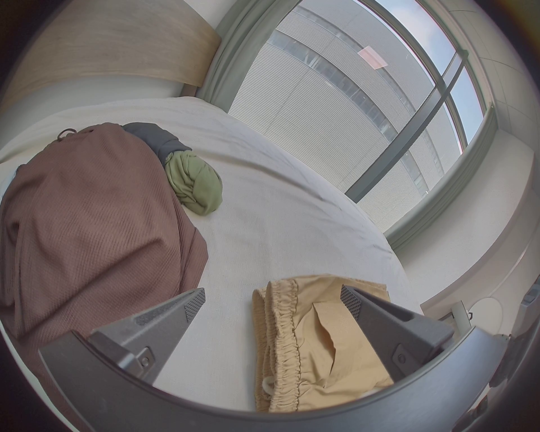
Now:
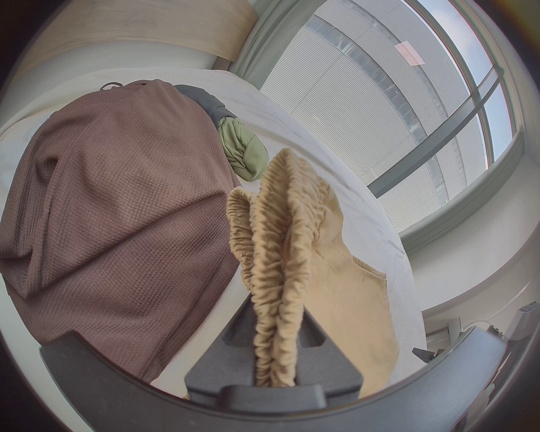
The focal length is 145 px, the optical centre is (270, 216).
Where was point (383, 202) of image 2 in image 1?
[363, 205]
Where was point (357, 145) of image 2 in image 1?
[330, 155]
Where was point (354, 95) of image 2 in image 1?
[320, 107]
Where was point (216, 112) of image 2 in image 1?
[164, 148]
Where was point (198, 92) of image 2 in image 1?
[148, 129]
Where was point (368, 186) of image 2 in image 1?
[346, 192]
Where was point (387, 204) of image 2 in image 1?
[368, 206]
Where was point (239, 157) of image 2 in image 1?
[189, 192]
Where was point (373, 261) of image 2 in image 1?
[357, 273]
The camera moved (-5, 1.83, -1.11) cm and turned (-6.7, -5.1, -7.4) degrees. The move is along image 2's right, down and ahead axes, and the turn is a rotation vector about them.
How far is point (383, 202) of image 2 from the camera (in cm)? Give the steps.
Match in image 1: (363, 205)
Lens distortion: too large to triangulate
Depth: about 125.1 cm
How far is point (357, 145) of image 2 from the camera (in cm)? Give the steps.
Match in image 1: (330, 155)
Lens distortion: too large to triangulate
Depth: about 105.7 cm
